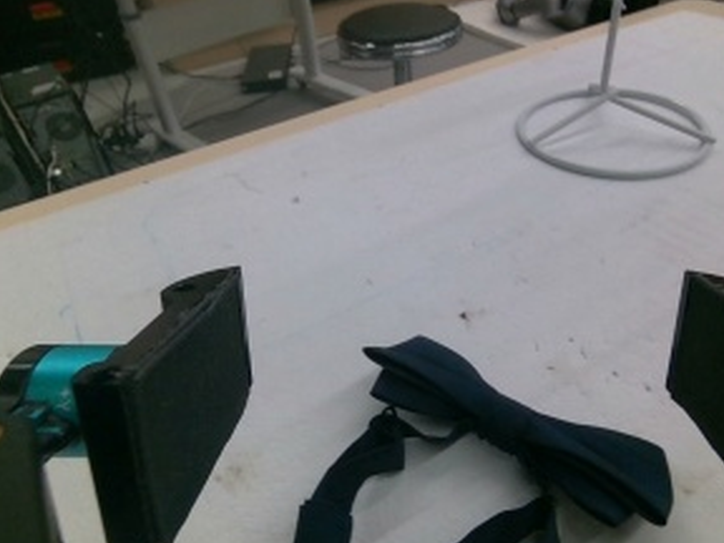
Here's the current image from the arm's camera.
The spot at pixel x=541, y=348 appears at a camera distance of 24.8 cm.
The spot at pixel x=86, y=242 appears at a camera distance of 36.2 cm.
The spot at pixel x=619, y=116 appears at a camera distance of 41.1 cm.
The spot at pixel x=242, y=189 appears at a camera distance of 38.9 cm.
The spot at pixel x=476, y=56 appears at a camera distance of 223.9 cm.
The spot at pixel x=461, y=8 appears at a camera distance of 269.3 cm.
